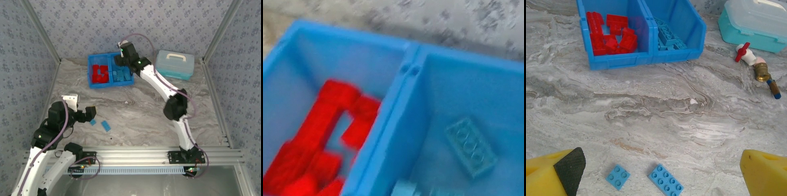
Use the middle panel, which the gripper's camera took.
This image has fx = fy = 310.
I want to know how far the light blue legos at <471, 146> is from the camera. Around 36.3 cm.
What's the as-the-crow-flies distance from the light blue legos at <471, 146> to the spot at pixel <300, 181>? Around 19.3 cm.
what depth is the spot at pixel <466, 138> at Around 36.7 cm.
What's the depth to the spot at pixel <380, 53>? Around 34.7 cm.
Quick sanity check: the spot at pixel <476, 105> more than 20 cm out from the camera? Yes.
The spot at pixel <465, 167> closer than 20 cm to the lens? No.
